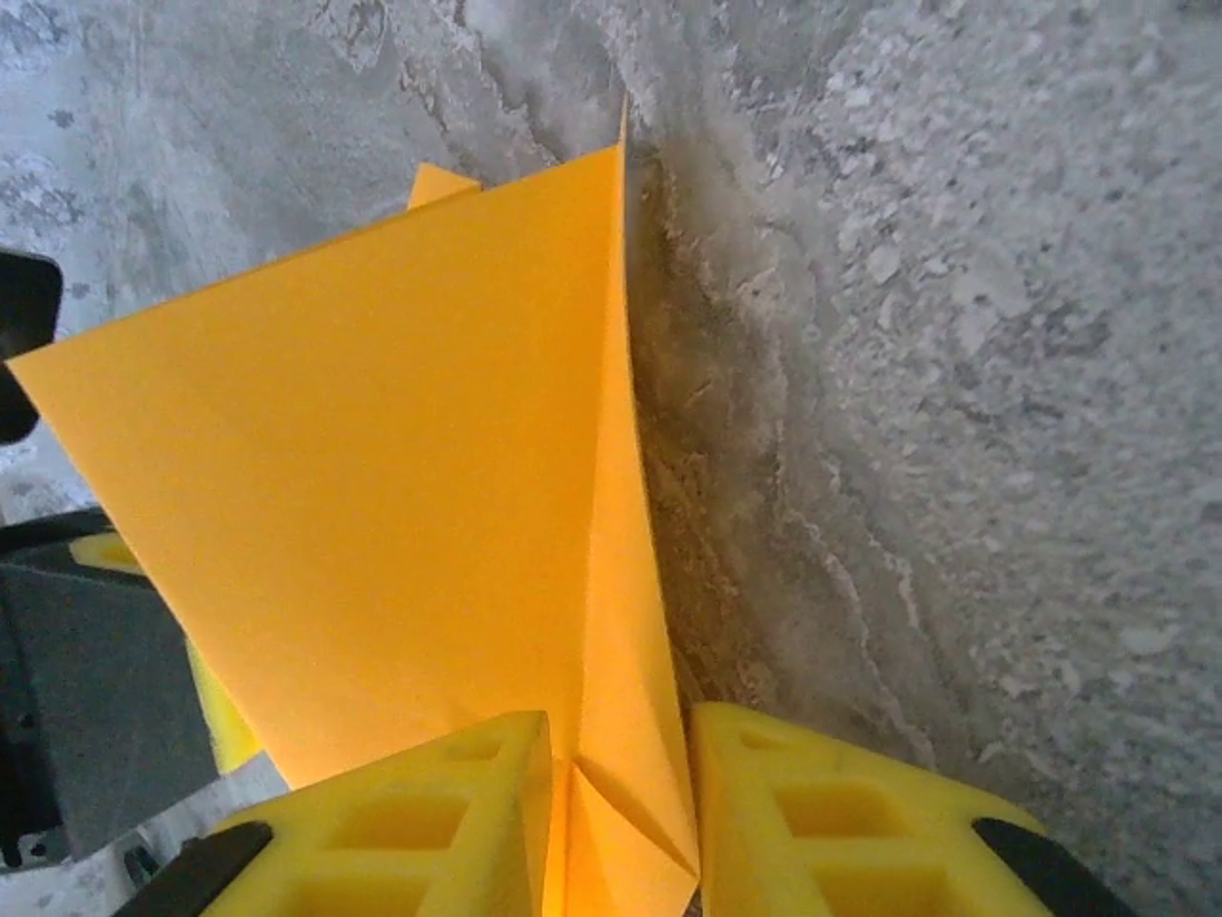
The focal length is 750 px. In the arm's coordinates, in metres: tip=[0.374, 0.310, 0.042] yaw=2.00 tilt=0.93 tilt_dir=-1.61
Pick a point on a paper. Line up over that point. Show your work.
Paper: pixel (358, 449)
Going straight down, the gripper lands at: (645, 732)
Offset right in the image ≈ -0.044 m
Offset up in the image ≈ 0.036 m
Image right, in the arm's axes = (cos(yaw), sin(yaw)) = (cos(2.00), sin(2.00)) = (-0.416, 0.909)
Image up, in the arm's axes = (-sin(yaw), cos(yaw)) = (-0.909, -0.416)
Move = offset right × image right + offset up × image up = -0.044 × (-0.416, 0.909) + 0.036 × (-0.909, -0.416) = (-0.014, -0.055) m
Goal = tip + move = (0.374, 0.310) + (-0.014, -0.055) = (0.360, 0.255) m
Length of the move = √((-0.014)² + (-0.055)²) = 0.057 m
Lined up to begin with (within 0.02 m)? 0.057 ≥ 0.02, so no
